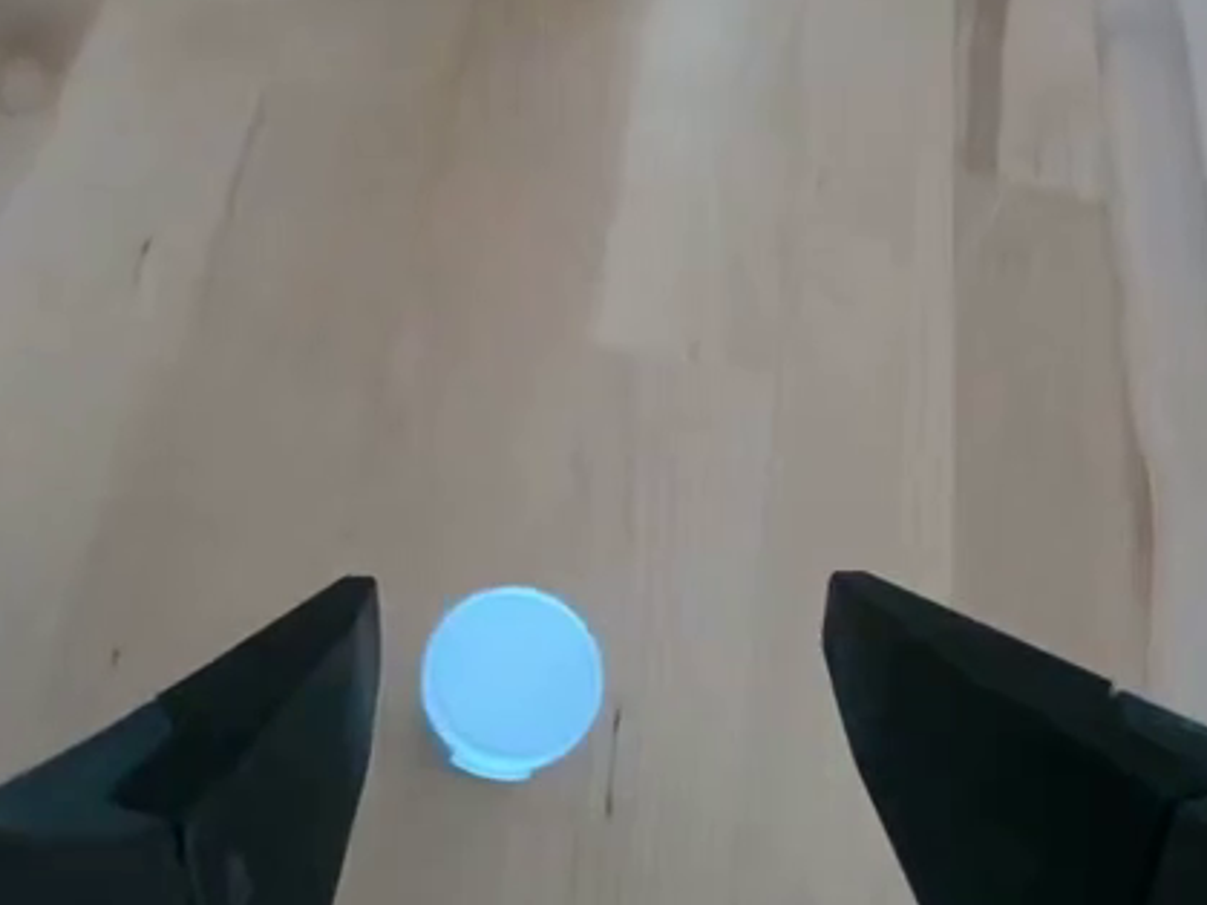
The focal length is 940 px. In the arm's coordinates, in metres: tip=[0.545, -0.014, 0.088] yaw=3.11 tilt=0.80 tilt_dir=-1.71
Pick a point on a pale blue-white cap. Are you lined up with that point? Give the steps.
Pale blue-white cap: pixel (514, 678)
Spot straight below the gripper: (578, 671)
Gap right in the picture ~ -0.010 m
Gap up in the picture ~ -0.001 m
Picture right, in the arm's axes = (cos(yaw), sin(yaw)) = (cos(3.11), sin(3.11)) = (-1.000, 0.032)
Picture up, in the arm's axes = (-sin(yaw), cos(yaw)) = (-0.032, -1.000)
Move = gap right * picture right + gap up * picture up = -0.010 * (-1.000, 0.032) + (-0.001) * (-0.032, -1.000) = (0.010, 0.001) m
New position = tip + move = (0.545, -0.014) + (0.010, 0.001) = (0.555, -0.013) m
Distance to move = sqrt(0.010**2 + 0.001**2) = 0.010 m
Lined up (within 0.02 m)? 0.010 < 0.02, so yes
